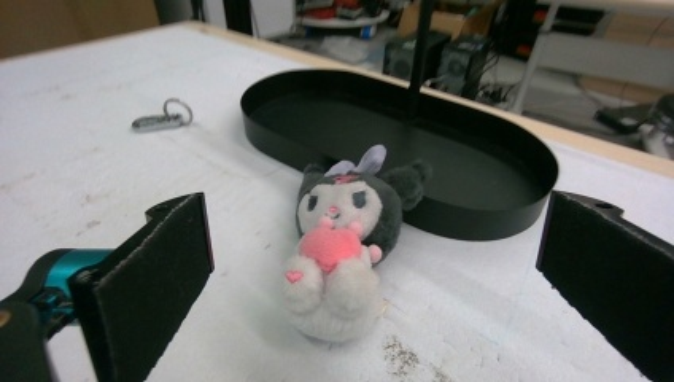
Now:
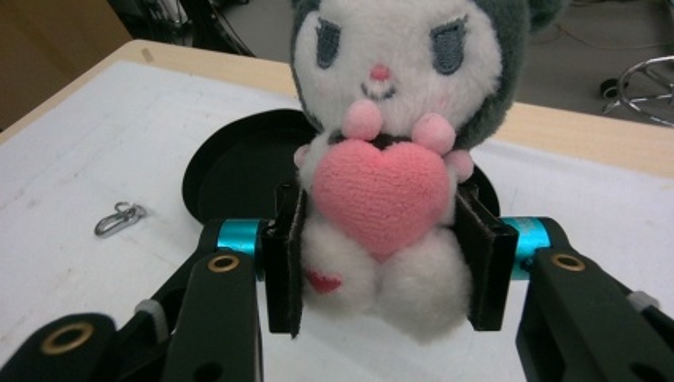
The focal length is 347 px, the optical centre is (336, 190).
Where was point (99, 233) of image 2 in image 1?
[136, 126]
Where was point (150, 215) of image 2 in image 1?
[193, 125]
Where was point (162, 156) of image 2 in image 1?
[213, 90]
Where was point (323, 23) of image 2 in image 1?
moved
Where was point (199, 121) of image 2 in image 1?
[254, 75]
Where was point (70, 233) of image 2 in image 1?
[103, 123]
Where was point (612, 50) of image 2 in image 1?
hidden
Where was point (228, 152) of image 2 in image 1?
[282, 97]
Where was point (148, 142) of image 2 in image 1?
[200, 79]
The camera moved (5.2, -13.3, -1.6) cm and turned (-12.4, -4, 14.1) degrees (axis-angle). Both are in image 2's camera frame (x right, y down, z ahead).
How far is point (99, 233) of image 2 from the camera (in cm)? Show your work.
Match in image 1: (136, 126)
Lens distortion: small
Without the rotation = (136, 126) rotated by (12.4, 4, -14.1) degrees = (139, 99)
Disparity in y = 99 - 233 = -134 px
Pixels from centre = 99 - 190 = -91 px
Depth = (focal length * move down - pixels from centre * move ahead) / disparity = (347 * (-13.3) - (-91) * (-1.6)) / (-134) = (-4615.1 - 145.6) / (-134) = -4760.7 / (-134) = 35.5 cm
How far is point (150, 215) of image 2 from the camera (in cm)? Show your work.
Match in image 1: (193, 125)
Lens distortion: small
Without the rotation = (193, 125) rotated by (12.4, 4, -14.1) degrees = (193, 83)
Disparity in y = 83 - 215 = -132 px
Pixels from centre = 83 - 190 = -107 px
Depth = (focal length * move down - pixels from centre * move ahead) / disparity = (347 * (-13.3) - (-107) * (-1.6)) / (-132) = (-4615.1 - 171.2) / (-132) = -4786.3 / (-132) = 36.3 cm
